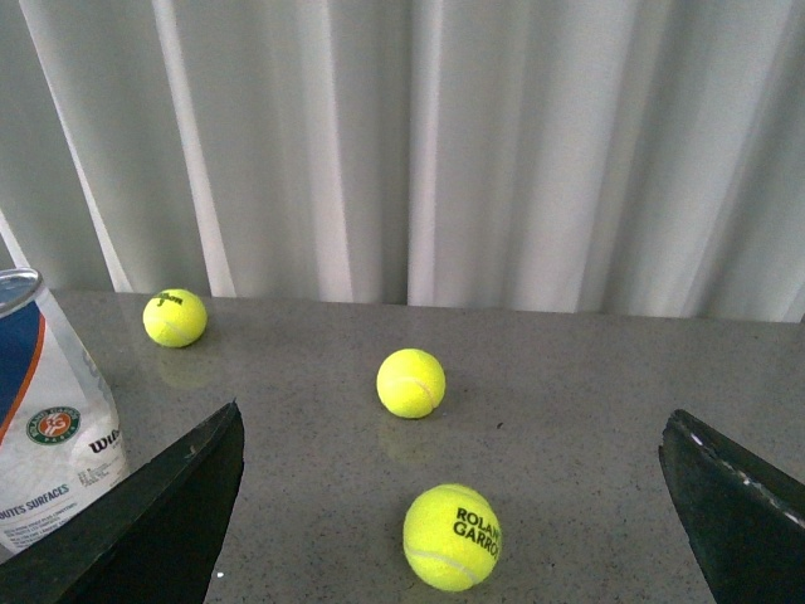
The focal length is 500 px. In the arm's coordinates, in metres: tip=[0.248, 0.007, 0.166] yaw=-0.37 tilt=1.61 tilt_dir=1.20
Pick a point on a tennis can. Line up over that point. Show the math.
Tennis can: at (63, 456)
Where the gripper would land: below the picture
Gap right in the picture ≈ -0.201 m
Gap up in the picture ≈ 0.127 m
Picture right, in the arm's axes = (cos(yaw), sin(yaw)) = (cos(-0.37), sin(-0.37)) = (0.932, -0.362)
Picture up, in the arm's axes = (-sin(yaw), cos(yaw)) = (0.362, 0.932)
Move = gap right × picture right + gap up × picture up = -0.201 × (0.932, -0.362) + 0.127 × (0.362, 0.932) = (-0.141, 0.191) m
New position = tip + move = (0.248, 0.007) + (-0.141, 0.191) = (0.107, 0.198) m
Length of the move = √((-0.141)² + 0.191²) = 0.237 m
Already lined up (within 0.02 m)? 0.237 ≥ 0.02, so no
